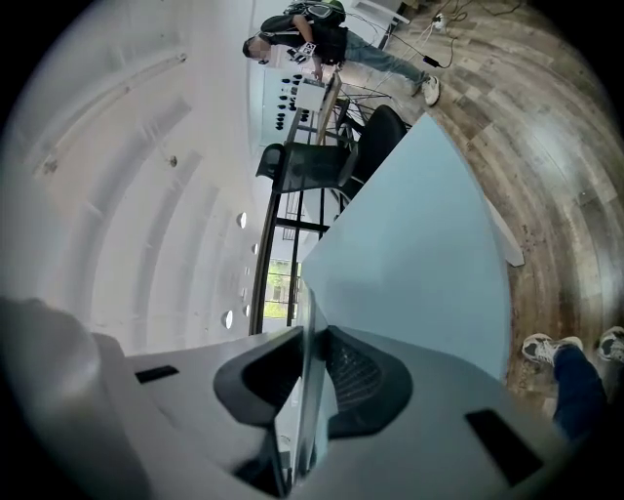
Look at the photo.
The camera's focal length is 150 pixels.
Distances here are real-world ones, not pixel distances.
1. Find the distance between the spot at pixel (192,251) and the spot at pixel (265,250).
Approx. 3.85 meters
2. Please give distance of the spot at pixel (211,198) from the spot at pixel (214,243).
Approx. 1.44 meters
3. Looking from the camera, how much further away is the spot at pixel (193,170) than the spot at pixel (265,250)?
Approx. 1.94 meters
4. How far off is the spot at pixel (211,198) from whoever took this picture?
Approx. 3.91 meters
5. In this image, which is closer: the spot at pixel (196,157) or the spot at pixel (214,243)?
The spot at pixel (196,157)
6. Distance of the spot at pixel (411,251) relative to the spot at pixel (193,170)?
Approx. 4.78 meters
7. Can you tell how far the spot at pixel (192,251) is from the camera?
Approx. 3.32 meters
